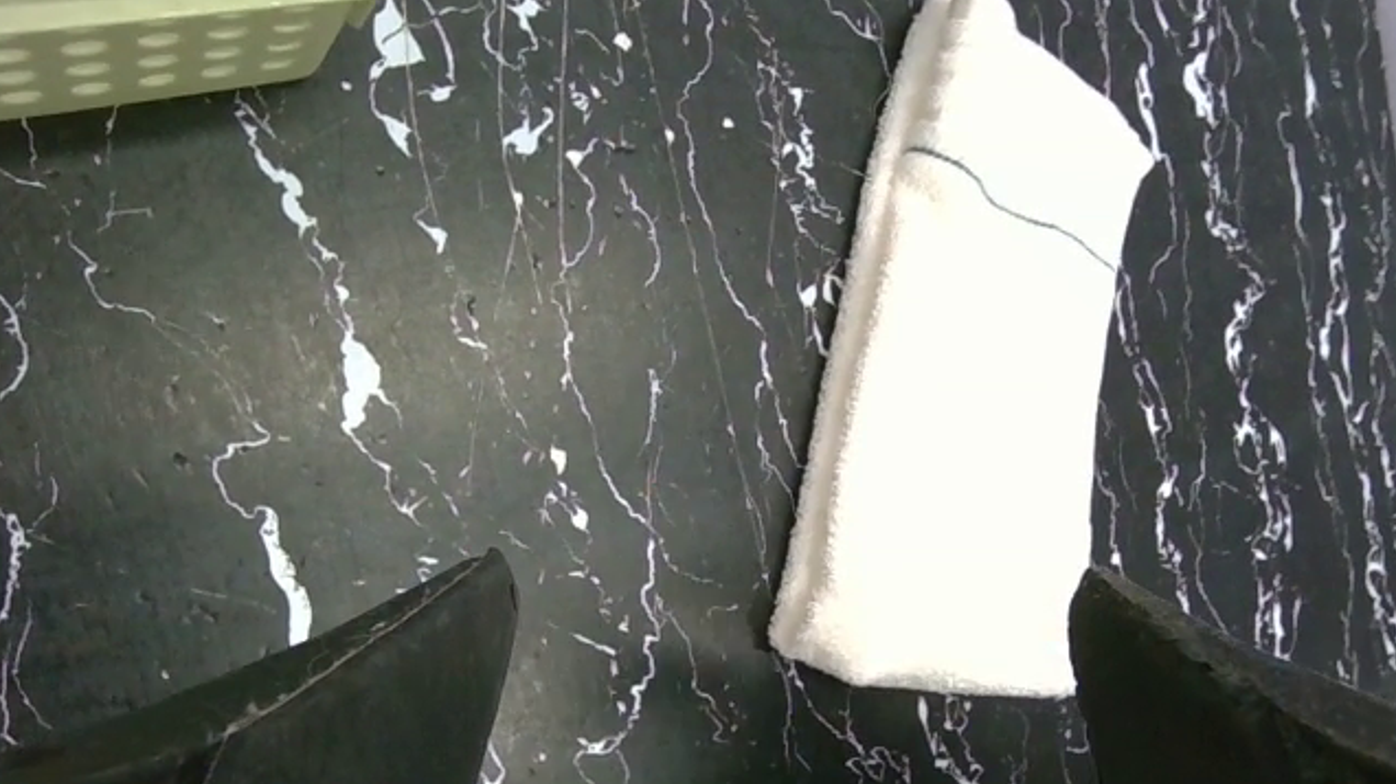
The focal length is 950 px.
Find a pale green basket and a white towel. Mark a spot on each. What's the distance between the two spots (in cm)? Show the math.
Pale green basket: pixel (55, 18), depth ~ 19.2 cm
White towel: pixel (940, 545), depth ~ 40.6 cm
Difference in the image plane ~ 24.8 cm
Depth difference = 40.6 - 19.2 = 21.4 cm
Straight-line distance = sqrt(difference in the image plane**2 + depth difference**2) = sqrt(24.8**2 + 21.4**2) = 32.8 cm
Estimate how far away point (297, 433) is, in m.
0.282
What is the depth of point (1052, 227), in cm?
44.3
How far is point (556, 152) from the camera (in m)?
0.328
